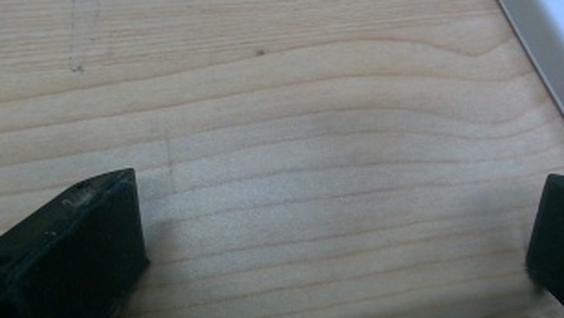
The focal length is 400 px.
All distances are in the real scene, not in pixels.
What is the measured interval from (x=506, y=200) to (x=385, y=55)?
55 millimetres

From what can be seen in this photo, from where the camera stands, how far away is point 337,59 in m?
0.122

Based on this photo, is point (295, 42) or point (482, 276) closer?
point (482, 276)

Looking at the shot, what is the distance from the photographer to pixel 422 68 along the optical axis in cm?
12.0

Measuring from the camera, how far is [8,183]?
10.7 cm

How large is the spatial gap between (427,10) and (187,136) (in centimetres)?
8.7

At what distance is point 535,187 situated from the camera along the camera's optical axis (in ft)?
0.332

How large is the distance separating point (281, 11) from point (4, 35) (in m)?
0.088

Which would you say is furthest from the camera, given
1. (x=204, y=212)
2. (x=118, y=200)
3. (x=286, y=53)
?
(x=286, y=53)

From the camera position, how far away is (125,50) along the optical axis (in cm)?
12.6

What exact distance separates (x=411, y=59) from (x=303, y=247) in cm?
6.7

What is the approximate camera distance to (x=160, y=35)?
0.422 feet

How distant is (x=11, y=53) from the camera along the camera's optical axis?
127 millimetres

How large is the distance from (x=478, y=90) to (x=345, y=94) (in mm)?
40

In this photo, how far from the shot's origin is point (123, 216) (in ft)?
0.256

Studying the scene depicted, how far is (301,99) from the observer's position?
0.380ft

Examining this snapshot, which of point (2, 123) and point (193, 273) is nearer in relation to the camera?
point (193, 273)

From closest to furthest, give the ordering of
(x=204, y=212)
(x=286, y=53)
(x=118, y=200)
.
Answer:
(x=118, y=200) → (x=204, y=212) → (x=286, y=53)

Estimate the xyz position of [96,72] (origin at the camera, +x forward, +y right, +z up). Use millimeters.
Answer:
(123, -56, 26)

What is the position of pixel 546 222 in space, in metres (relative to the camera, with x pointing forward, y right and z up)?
(0.077, 0.053, -0.013)

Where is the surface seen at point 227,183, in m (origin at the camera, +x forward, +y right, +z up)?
(0.105, -0.014, -0.007)

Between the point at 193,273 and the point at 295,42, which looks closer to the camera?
the point at 193,273
